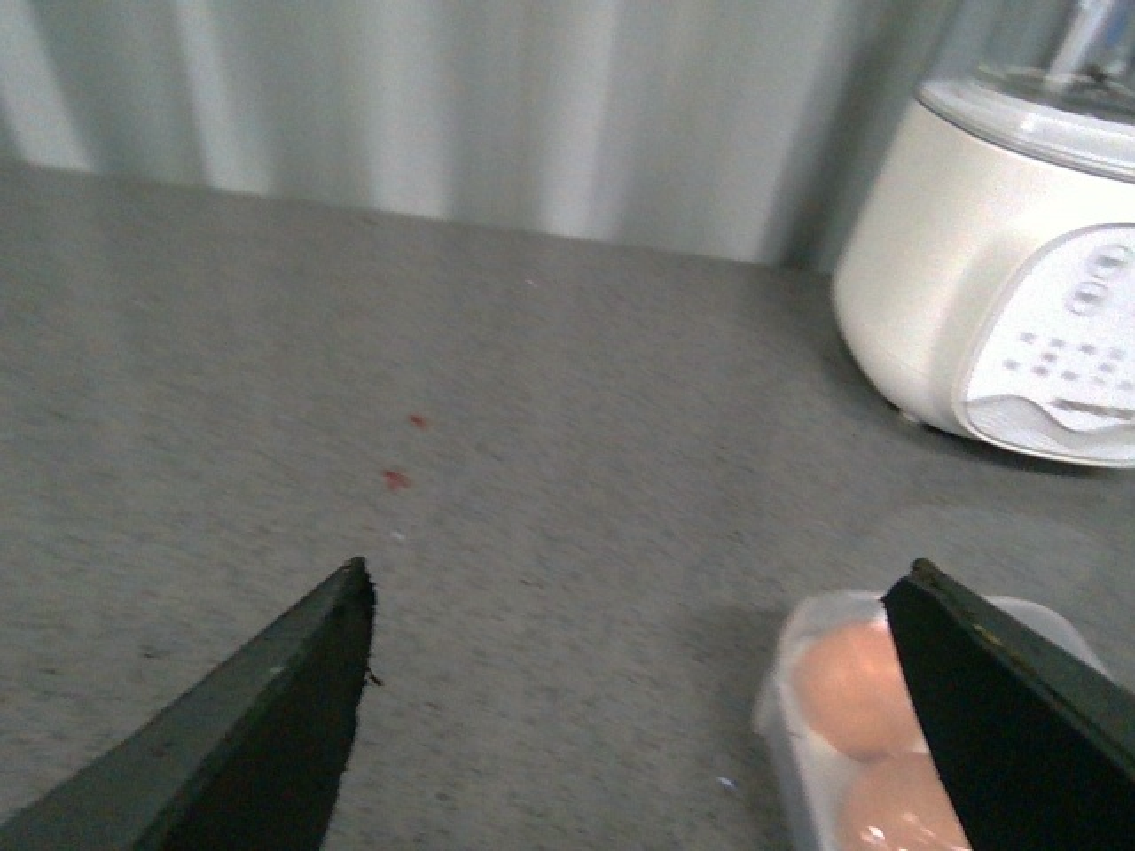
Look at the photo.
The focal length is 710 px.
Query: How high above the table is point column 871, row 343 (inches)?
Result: ~1.7 inches
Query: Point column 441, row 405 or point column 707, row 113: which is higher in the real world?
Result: Point column 707, row 113
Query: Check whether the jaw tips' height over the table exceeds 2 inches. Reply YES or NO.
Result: YES
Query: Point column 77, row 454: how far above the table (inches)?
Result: ~0.0 inches
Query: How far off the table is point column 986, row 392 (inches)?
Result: ~2.1 inches
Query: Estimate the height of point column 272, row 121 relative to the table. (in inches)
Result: ~2.6 inches
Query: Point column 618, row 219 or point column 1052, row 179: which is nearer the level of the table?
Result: Point column 618, row 219
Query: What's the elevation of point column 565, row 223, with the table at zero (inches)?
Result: ~0.7 inches
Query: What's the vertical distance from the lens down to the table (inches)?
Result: ~8.7 inches
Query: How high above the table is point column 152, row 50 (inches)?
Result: ~4.2 inches
